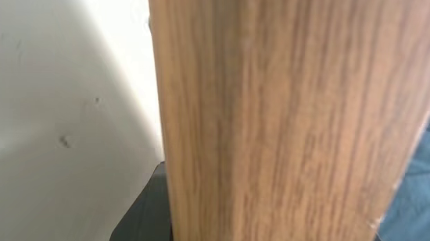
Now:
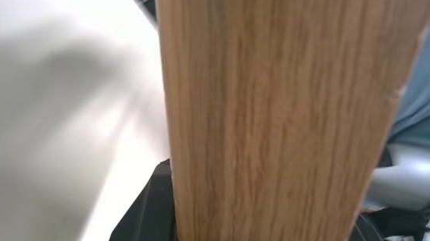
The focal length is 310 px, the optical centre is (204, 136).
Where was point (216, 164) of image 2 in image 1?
moved
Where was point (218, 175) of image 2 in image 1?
moved
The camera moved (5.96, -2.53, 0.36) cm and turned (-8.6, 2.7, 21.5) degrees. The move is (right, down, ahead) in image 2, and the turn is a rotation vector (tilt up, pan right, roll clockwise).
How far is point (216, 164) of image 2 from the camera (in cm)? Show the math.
In image 1: it moved, so can't triangulate
Depth ≈ 5.4 cm
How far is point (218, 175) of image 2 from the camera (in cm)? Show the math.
In image 1: it moved, so can't triangulate
Depth ≈ 5.4 cm
